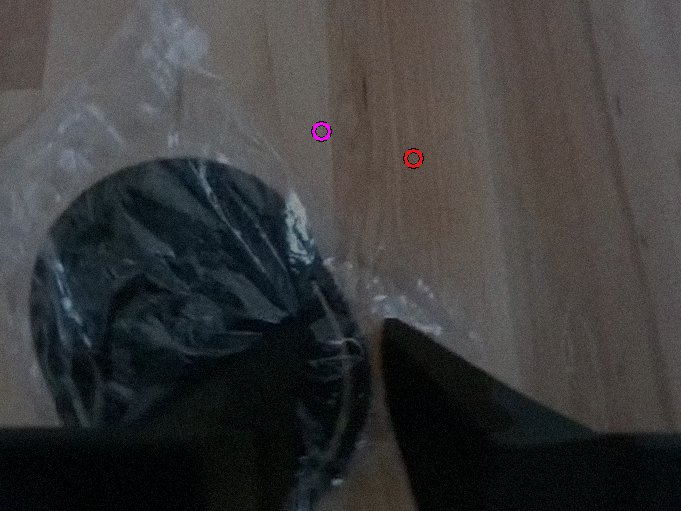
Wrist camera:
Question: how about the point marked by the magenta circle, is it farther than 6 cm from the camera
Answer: Yes.

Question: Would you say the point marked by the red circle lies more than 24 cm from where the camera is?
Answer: No.

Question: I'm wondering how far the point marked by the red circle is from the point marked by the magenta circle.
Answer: Around 2.6 cm.

